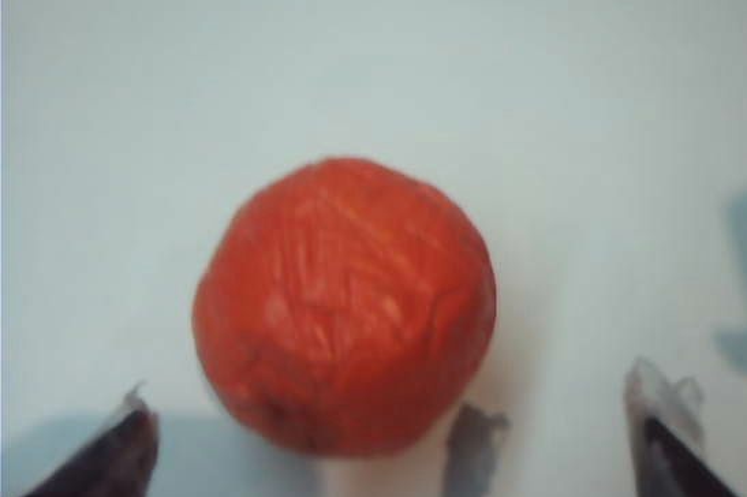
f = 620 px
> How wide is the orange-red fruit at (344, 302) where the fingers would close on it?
roughly 6.5 centimeters
